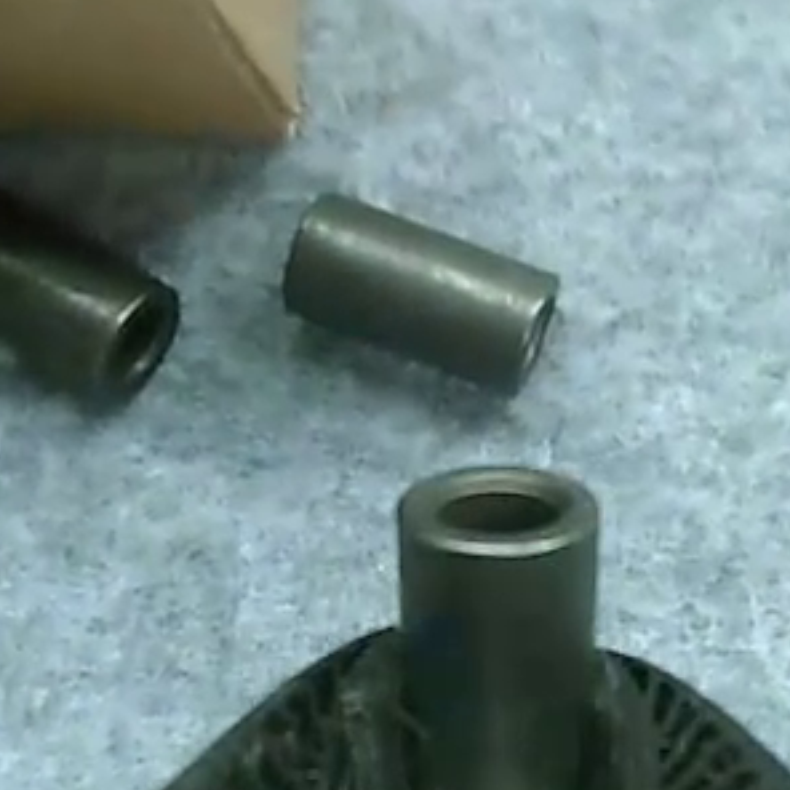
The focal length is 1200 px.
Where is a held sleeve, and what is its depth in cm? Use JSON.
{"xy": [500, 604], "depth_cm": 10.4}
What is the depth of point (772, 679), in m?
0.17
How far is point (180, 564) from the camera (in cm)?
17.1
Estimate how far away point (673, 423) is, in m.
0.17
